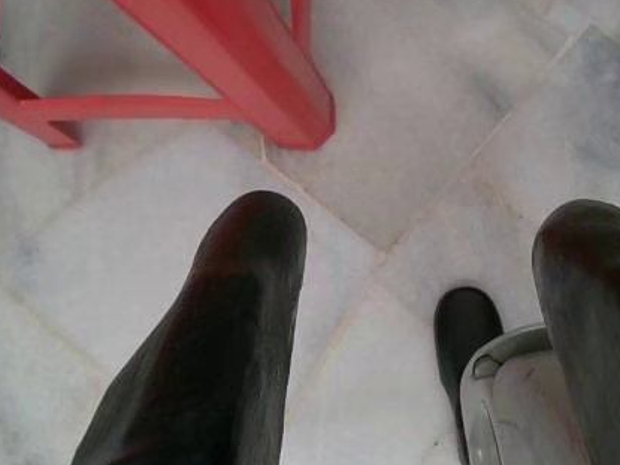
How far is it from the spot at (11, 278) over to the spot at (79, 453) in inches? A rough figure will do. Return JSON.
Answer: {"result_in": 29}
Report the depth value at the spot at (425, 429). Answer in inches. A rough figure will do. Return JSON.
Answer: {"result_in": 25}
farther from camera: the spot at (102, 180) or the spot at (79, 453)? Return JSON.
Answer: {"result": "spot at (102, 180)"}
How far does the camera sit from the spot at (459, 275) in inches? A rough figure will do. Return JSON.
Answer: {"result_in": 25}
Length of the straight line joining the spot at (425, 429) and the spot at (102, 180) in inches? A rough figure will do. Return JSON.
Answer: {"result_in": 18}
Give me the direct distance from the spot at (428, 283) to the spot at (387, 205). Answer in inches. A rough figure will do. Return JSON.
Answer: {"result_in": 4}
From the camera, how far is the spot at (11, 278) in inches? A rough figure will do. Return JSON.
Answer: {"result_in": 28}
